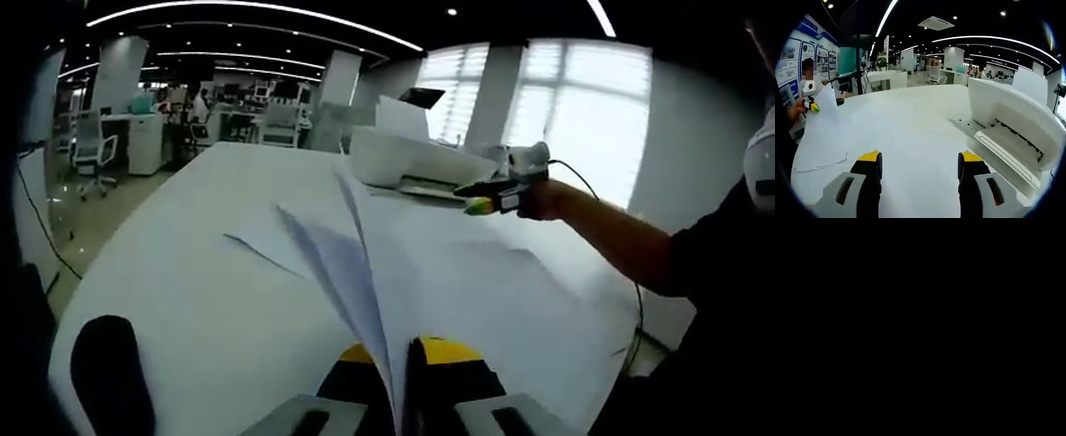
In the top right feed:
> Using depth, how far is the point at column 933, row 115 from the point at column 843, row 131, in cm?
30.3
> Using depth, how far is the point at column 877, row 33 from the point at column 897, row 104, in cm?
461.0
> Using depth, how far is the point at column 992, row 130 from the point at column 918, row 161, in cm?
23.7
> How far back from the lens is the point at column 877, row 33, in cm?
291.2
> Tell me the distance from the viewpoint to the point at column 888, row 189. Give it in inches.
4.2
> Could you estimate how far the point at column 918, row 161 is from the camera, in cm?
16.6
